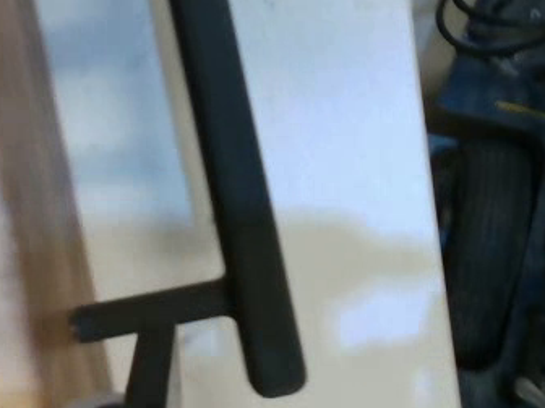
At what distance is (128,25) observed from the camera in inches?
12.44

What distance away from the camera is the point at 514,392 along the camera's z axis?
0.724 m

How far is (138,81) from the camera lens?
0.316m

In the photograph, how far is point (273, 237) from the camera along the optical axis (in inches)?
9.56

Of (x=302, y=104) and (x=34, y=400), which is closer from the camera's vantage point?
(x=34, y=400)

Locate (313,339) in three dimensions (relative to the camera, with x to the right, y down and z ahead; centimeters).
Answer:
(1.3, 4.3, 31.6)

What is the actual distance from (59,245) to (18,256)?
59 millimetres

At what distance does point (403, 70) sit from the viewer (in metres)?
0.318

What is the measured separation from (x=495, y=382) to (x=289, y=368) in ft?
1.710

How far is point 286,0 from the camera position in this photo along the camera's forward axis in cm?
31.7

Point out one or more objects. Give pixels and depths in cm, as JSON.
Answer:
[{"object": "handle", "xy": [211, 110], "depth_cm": 24.0}]

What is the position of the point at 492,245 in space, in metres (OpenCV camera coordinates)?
(0.160, 0.030, 0.733)

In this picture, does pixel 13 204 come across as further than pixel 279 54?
No

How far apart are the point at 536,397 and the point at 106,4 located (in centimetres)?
48.3

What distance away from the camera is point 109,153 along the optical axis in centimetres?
31.5

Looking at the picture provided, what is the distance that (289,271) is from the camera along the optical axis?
0.316 m

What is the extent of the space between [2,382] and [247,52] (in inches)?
6.00

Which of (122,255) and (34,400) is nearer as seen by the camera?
(34,400)
